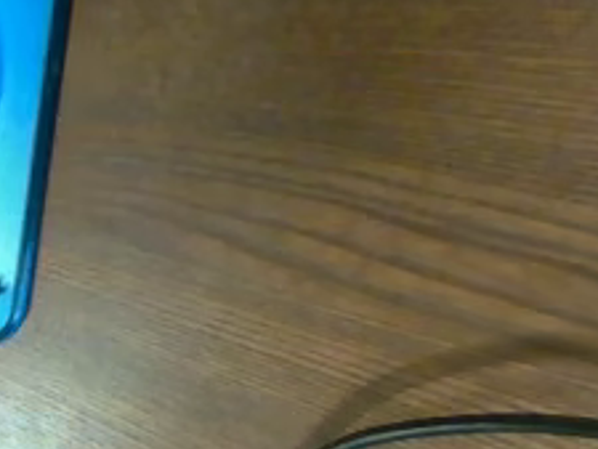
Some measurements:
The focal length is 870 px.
Q1. The spot at column 123, row 282 or the spot at column 490, row 54: which one is nearer the camera? Tell me briefly.
A1. the spot at column 490, row 54

Q2. Find the real distance, not the image one, between the spot at column 17, row 54 and the spot at column 320, row 160. [centimetres] Tell me briefly.
A2. It's about 12.5 centimetres.

Q3. Which is nearer to the camera, would you say: the spot at column 123, row 197 or the spot at column 346, row 330? Tell me briefly.
A3. Looks like the spot at column 346, row 330.

Q4. Would you say the spot at column 17, row 54 is behind the spot at column 320, row 160, depth-wise, from the camera's view? Answer yes or no.
A4. no

Q5. Taking depth into account, what's the distance between the spot at column 123, row 282 and the spot at column 346, row 330 in centimetres? Tell me briefly.
A5. Close to 8.4 centimetres.

Q6. At what distance from the camera does the spot at column 123, row 131 appear in centimetres? Tell me briefly.
A6. About 30.3 centimetres.

Q7. For the log: distance between the spot at column 123, row 197 and the spot at column 123, row 131 in centimetres? Tell me briefly.
A7. The distance is about 2.4 centimetres.

